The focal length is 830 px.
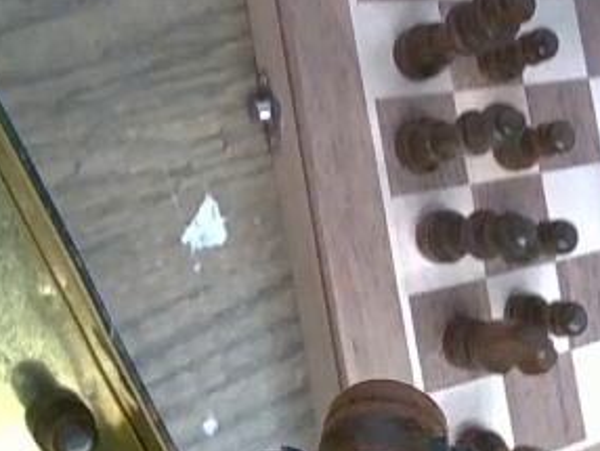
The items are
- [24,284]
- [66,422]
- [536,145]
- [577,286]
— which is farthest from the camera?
[577,286]

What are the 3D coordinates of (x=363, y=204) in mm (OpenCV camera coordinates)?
(20, -6, 248)

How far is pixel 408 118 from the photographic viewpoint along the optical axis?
0.256m

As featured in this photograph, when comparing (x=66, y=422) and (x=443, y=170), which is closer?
(x=66, y=422)

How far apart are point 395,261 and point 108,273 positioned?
0.278 ft

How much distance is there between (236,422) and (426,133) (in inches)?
4.13

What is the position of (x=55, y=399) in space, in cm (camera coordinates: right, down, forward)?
(-6.6, 4.8, 23.2)

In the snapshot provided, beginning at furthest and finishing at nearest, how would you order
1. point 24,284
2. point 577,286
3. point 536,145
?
point 577,286 > point 536,145 > point 24,284

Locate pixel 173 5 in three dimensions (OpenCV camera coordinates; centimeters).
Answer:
(-3.9, -6.8, 25.4)

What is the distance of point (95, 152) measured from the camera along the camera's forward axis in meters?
0.242

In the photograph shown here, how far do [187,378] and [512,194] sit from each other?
12.0cm

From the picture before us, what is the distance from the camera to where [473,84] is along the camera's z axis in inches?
10.52

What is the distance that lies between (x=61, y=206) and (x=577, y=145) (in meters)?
0.173

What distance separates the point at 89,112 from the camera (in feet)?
0.795

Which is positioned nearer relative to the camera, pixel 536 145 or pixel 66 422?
pixel 66 422

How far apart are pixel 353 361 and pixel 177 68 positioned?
0.340 ft

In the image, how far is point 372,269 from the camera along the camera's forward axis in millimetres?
248

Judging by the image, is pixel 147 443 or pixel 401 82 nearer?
pixel 147 443

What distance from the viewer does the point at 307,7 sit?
0.245 metres

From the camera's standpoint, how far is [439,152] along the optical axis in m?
0.243

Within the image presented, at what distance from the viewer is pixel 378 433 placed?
0.101 meters

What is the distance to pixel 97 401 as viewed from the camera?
0.774ft

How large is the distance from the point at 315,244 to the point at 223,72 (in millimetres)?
63
